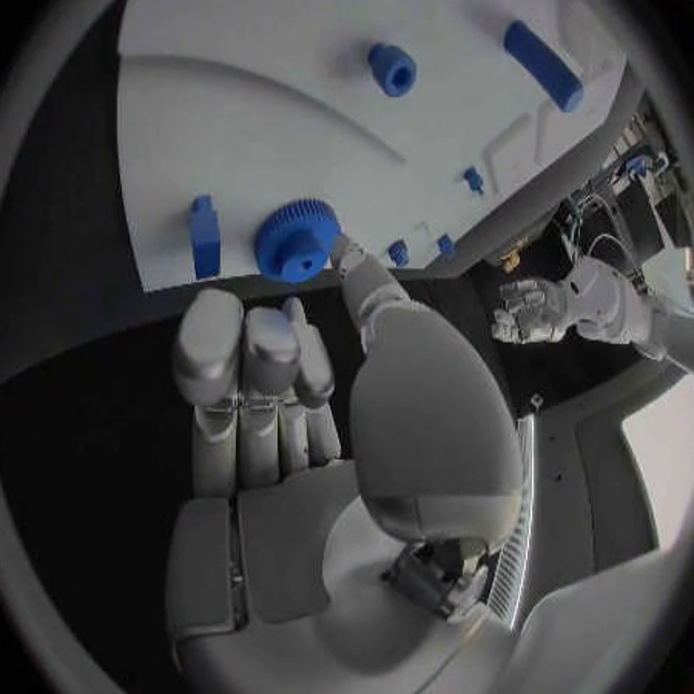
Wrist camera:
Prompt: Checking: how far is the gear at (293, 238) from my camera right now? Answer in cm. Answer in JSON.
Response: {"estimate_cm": 11.4}

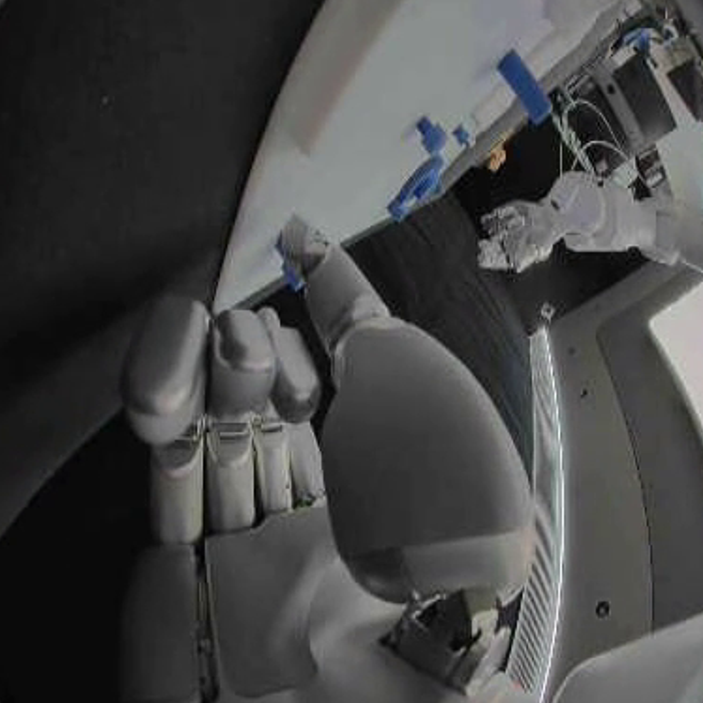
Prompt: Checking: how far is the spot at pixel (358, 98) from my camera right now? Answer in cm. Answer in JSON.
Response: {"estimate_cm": 6.5}

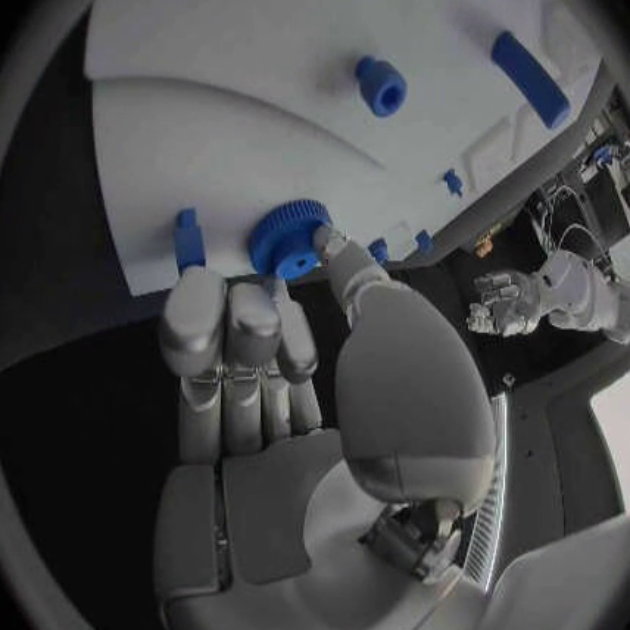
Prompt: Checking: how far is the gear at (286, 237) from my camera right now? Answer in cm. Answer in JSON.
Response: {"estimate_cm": 12.2}

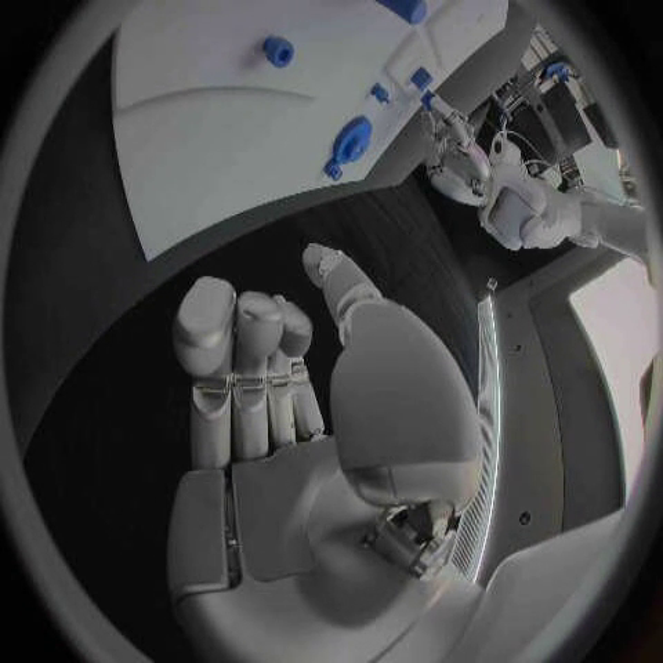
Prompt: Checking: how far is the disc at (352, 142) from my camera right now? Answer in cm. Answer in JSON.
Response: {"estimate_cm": 18.2}

